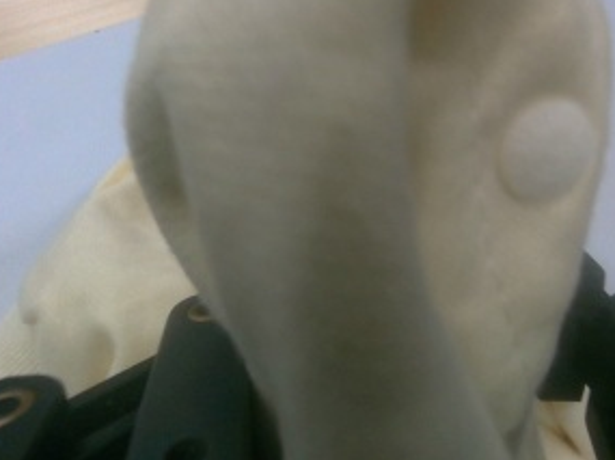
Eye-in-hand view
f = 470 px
Query: how wide the round button at pixel column 549, row 147 is in millimetres?
Result: 13 mm.
Query: Can you tell how far the round button at pixel column 549, row 147 is from the camera in millimetres?
Result: 57 mm.
